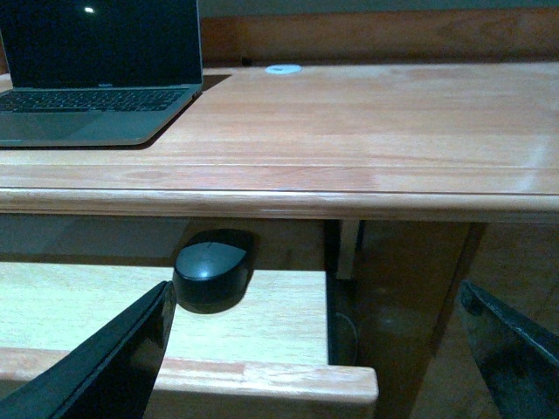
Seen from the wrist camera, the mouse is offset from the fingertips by 5.9 cm left.
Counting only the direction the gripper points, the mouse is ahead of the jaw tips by 13.0 cm.
